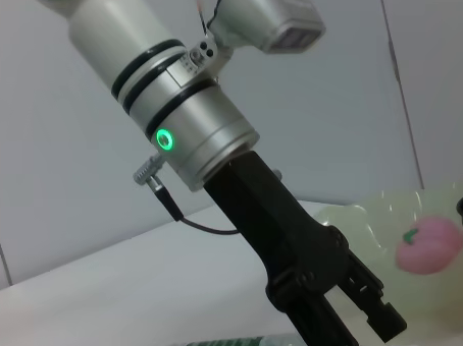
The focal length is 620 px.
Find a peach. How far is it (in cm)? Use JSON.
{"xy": [429, 244], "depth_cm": 53.5}
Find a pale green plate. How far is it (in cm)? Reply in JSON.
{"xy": [377, 222], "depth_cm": 64.5}
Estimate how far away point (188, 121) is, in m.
0.39
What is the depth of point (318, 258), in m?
0.37
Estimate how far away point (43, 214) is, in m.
0.92
